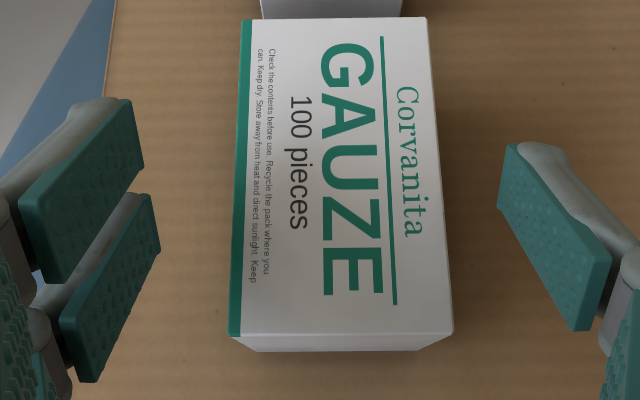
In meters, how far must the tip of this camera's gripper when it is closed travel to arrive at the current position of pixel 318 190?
0.025

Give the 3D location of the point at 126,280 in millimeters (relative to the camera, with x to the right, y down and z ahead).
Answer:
(-45, 19, 128)

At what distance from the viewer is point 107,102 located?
0.125 meters

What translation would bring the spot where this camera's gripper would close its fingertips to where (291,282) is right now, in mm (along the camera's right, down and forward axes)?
(-9, 23, 16)

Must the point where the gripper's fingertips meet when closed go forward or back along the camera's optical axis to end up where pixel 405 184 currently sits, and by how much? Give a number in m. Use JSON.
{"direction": "forward", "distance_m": 0.025}

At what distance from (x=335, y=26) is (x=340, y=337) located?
0.096 meters

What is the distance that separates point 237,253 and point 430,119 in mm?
69

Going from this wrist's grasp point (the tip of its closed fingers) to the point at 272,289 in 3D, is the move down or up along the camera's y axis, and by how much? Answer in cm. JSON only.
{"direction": "down", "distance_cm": 2.4}

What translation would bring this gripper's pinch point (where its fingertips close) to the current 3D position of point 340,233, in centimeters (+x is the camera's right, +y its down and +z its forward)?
(0.5, 1.0, 2.0)

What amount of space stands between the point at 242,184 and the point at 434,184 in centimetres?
5.5

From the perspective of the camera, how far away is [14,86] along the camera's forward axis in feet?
1.323

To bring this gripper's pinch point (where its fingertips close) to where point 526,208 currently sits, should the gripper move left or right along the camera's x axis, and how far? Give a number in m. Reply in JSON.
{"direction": "right", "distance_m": 0.046}

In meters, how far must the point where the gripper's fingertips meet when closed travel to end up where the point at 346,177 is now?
0.027

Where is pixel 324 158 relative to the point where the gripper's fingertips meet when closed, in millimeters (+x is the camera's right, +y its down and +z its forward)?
(0, -12, 28)

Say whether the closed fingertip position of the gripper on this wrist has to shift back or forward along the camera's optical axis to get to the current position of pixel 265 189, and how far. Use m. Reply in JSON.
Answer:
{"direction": "forward", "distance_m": 0.025}

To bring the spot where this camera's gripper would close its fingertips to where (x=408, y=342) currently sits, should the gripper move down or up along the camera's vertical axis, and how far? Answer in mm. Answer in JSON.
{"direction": "down", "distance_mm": 43}

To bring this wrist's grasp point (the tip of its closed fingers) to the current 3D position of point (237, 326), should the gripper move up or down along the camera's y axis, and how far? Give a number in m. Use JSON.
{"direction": "down", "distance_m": 0.034}

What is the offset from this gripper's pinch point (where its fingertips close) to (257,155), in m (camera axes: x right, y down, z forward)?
(-0.019, -0.013, 0.028)

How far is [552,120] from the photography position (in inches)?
9.06

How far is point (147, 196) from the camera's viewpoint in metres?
0.143
